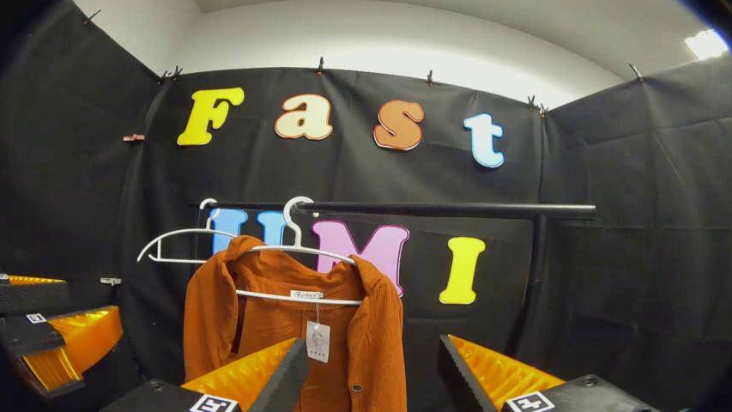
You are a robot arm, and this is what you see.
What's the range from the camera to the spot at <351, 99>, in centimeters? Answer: 105.2 cm
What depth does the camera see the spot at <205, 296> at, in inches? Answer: 14.3 in
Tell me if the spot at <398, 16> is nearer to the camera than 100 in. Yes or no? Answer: yes
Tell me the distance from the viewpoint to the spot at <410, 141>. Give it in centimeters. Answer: 104.2 cm
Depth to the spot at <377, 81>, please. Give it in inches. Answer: 42.5 in
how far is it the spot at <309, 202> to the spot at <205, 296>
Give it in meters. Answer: 0.250 m
